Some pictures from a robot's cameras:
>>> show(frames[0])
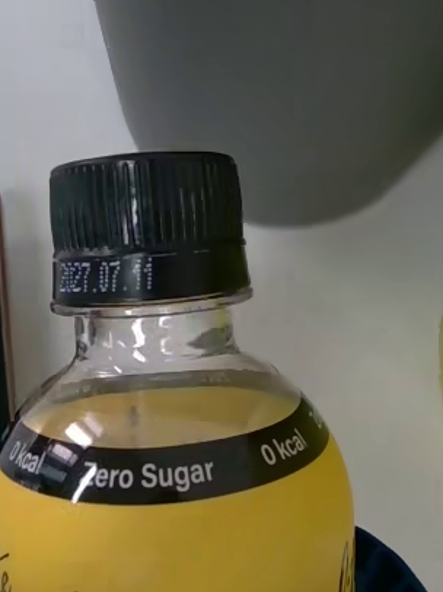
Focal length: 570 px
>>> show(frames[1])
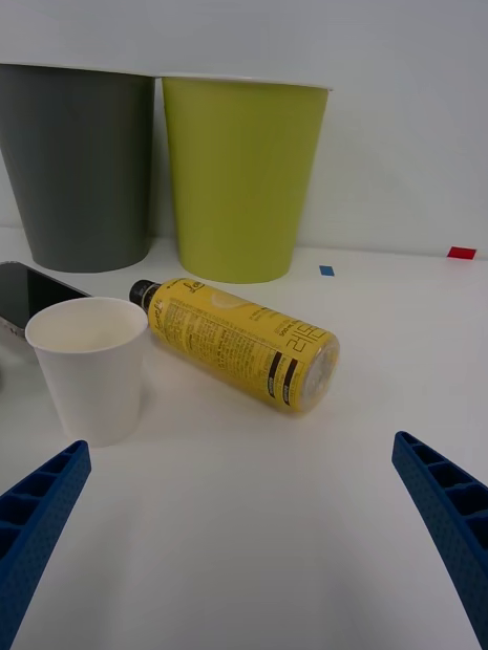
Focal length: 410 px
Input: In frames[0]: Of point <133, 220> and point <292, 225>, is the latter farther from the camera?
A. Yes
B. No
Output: A
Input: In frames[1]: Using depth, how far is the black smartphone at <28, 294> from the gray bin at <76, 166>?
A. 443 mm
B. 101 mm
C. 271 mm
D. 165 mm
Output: D
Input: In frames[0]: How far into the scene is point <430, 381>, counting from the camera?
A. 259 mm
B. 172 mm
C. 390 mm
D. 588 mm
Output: A
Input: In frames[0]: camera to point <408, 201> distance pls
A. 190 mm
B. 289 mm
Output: B
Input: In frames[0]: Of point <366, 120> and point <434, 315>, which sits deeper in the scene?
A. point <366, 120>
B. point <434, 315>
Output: B
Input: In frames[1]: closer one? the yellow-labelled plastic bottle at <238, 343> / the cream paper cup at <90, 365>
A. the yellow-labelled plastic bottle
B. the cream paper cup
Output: B
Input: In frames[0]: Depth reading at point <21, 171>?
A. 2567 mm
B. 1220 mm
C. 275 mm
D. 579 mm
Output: C
